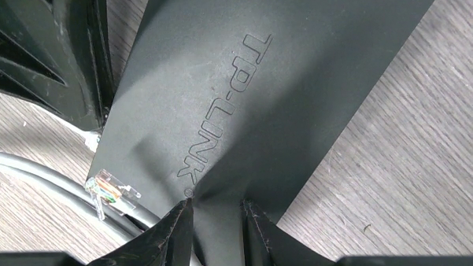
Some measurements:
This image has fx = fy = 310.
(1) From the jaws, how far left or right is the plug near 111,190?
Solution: left: 4 centimetres
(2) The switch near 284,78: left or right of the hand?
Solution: right
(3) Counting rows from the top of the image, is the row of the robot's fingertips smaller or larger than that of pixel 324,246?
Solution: smaller
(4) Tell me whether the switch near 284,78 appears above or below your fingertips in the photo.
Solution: above
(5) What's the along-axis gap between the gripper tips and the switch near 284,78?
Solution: 3 centimetres
